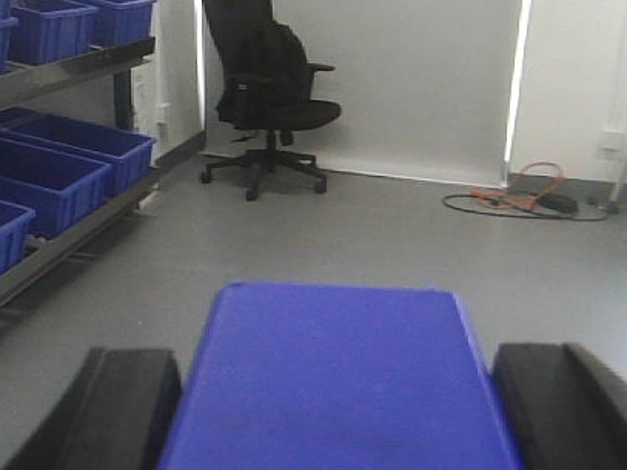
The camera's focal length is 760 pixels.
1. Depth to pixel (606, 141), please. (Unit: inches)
140.0 in
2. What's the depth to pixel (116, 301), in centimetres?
244.9 cm
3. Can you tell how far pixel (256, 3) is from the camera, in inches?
141.7 in
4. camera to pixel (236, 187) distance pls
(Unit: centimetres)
366.1 cm
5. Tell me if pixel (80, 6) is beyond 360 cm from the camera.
no
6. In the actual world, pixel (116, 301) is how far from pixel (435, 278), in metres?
1.091 m
